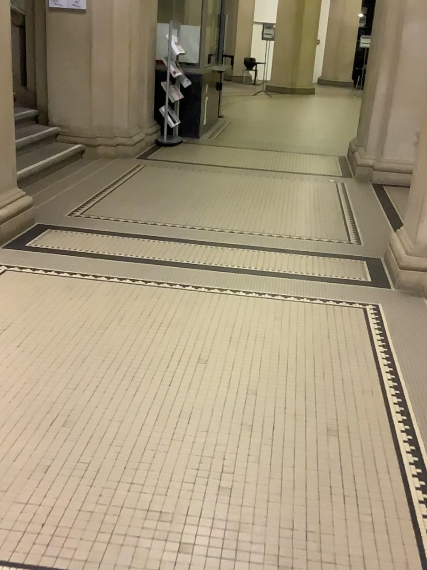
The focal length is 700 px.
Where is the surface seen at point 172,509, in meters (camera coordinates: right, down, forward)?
(-0.14, 0.74, 2.30)

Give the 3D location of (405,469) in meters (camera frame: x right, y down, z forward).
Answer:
(0.72, 0.69, 2.60)

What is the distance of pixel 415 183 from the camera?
471 cm

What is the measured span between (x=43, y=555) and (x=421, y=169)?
3.54 meters

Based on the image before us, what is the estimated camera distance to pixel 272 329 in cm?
379

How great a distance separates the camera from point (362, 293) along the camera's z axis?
444 centimetres

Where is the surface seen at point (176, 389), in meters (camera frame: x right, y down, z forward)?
(-0.17, 0.46, 3.10)

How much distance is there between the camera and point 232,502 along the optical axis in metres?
2.36

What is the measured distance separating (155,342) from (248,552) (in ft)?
5.11

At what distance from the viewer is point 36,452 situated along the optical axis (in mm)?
2559

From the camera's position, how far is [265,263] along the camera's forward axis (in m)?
4.87

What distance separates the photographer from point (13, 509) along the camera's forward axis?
2243 mm

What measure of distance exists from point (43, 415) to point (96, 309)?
116cm

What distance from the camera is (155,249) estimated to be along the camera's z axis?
16.3 ft

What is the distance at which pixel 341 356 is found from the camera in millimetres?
3514
